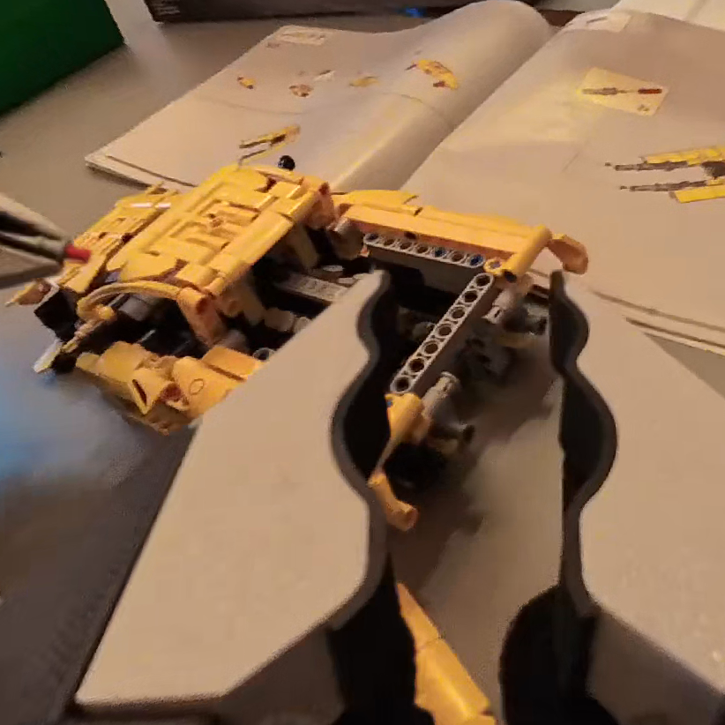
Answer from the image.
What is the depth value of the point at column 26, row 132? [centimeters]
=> Estimated at 60.6 centimeters.
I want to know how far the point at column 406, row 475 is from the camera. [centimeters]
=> About 23.8 centimeters from the camera.
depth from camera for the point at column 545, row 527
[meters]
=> Estimated at 0.215 meters.
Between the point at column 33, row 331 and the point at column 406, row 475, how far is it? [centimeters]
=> Close to 24.6 centimeters.
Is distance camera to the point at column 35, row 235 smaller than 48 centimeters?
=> Yes.
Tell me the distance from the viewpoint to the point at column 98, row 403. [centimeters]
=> Estimated at 33.9 centimeters.
